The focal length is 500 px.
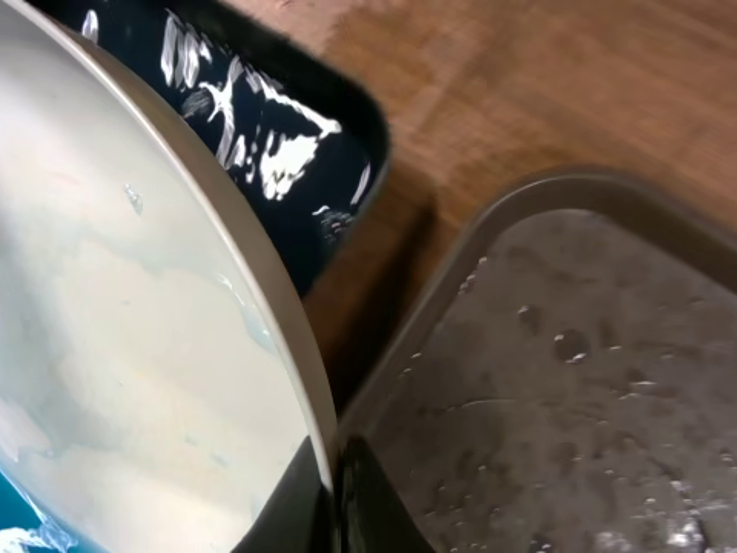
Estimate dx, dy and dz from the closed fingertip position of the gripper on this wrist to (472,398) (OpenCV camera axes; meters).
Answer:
(0.047, 0.013, 0.103)

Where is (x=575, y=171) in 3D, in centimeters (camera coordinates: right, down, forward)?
(7.7, -3.9, 19.1)

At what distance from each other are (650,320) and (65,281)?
194mm

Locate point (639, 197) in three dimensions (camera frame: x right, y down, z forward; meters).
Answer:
(0.097, -0.028, 0.184)

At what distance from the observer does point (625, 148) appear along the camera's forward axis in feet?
0.639

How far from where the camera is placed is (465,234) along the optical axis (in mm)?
195

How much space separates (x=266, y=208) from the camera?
20.0 centimetres

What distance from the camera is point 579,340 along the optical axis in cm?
19.4

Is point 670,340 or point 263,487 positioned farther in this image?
point 670,340

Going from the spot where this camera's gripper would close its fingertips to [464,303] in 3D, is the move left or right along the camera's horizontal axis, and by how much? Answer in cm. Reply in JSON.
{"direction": "right", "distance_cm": 4.4}

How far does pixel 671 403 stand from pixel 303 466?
170mm

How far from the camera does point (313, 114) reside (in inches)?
7.82

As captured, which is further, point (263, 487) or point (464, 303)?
point (464, 303)

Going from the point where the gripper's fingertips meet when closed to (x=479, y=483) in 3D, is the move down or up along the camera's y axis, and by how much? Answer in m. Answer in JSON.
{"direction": "down", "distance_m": 0.046}

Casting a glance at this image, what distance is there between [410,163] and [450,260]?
42mm

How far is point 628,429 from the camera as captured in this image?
194 mm

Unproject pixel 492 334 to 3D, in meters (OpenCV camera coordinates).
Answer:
(0.047, 0.022, 0.197)

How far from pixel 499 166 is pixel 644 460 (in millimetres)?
123

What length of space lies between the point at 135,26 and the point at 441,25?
127 mm

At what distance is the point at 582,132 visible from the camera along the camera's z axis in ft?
0.642

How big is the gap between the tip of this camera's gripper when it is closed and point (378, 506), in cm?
3.1

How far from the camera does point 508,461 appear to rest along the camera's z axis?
197 millimetres

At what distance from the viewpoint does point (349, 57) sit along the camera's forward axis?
0.660 feet

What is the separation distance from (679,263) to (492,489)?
11.0 centimetres

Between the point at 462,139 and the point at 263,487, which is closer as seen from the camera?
the point at 263,487
